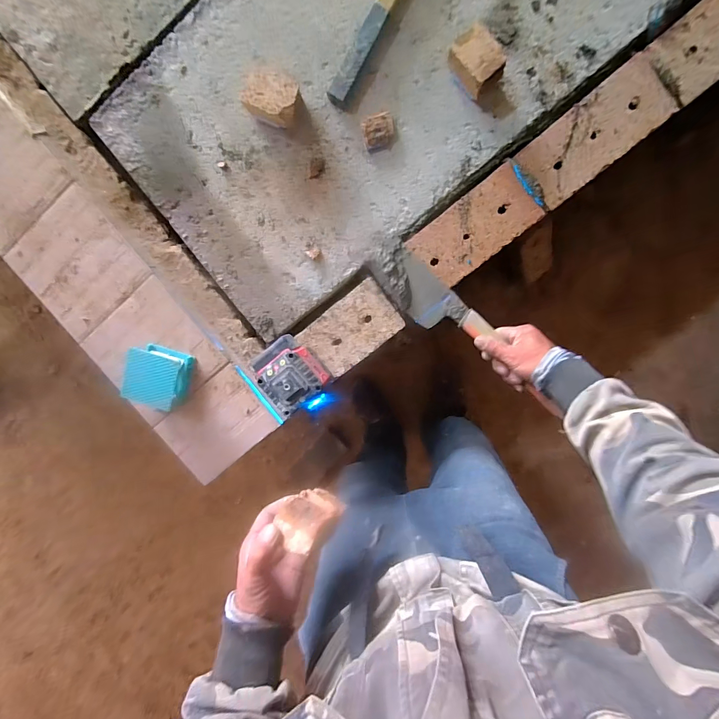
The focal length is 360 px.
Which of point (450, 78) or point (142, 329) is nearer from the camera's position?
point (450, 78)

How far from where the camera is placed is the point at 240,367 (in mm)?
675

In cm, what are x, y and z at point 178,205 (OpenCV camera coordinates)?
(-32.2, -27.4, 64.8)

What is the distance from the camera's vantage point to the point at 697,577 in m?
0.252

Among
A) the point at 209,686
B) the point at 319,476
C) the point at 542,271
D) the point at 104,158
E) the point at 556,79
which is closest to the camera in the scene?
the point at 209,686

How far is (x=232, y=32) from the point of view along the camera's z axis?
60.6cm

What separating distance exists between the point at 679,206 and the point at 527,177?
3.417ft

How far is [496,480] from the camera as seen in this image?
0.624 metres

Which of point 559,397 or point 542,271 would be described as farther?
point 542,271

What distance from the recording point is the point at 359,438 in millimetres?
1318

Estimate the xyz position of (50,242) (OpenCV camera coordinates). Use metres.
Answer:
(-0.557, -0.211, 0.658)

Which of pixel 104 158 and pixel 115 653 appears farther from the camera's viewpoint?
pixel 115 653

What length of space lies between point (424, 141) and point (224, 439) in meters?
0.628

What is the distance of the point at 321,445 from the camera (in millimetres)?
1335

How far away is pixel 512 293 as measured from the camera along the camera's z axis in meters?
1.200

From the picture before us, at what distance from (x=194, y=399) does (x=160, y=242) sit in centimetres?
29.6

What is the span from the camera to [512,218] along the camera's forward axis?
598 millimetres

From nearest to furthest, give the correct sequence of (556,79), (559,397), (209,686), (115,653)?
(209,686)
(559,397)
(556,79)
(115,653)

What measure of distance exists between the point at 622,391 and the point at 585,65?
512mm

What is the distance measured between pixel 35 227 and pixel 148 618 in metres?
1.644

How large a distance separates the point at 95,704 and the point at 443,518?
84.27 inches

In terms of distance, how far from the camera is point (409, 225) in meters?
0.617

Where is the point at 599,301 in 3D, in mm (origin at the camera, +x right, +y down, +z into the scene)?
(785, -190, 1195)
